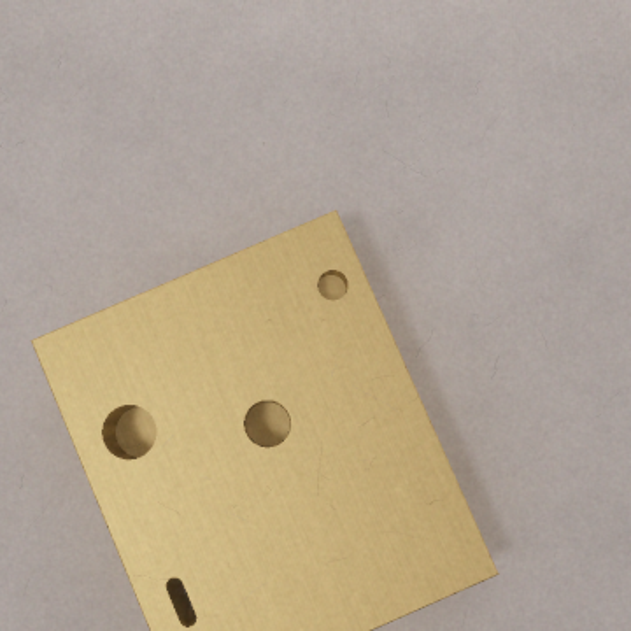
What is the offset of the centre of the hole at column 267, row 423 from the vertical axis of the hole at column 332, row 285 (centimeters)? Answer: 5
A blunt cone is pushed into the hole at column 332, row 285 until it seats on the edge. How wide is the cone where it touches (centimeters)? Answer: 1
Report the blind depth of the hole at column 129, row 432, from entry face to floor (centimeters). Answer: 3
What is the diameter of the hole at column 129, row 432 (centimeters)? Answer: 2
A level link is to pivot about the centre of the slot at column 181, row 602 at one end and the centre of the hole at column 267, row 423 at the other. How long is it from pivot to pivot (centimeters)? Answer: 6
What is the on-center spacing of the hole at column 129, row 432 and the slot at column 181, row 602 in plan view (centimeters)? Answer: 6
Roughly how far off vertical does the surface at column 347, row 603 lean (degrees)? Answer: 90
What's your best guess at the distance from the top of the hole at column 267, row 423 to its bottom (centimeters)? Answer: 3
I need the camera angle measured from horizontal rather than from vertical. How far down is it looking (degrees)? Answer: 84
